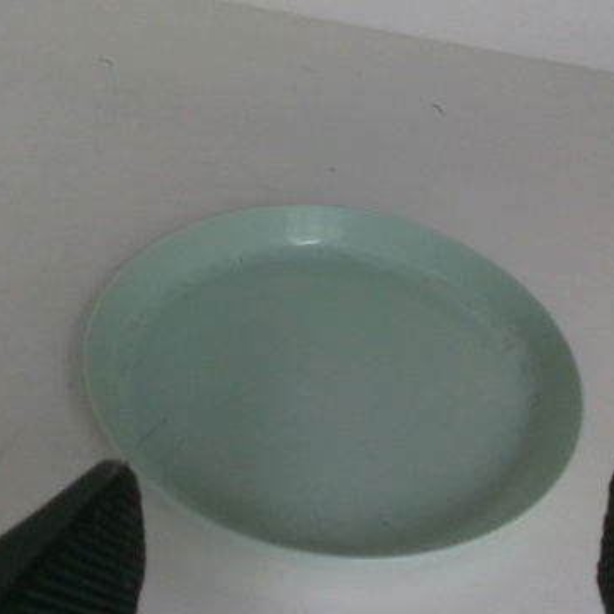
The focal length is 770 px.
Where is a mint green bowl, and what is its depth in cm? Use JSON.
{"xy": [331, 367], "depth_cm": 31.6}
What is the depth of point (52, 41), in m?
0.490
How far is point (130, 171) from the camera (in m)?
0.401
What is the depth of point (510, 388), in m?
0.321
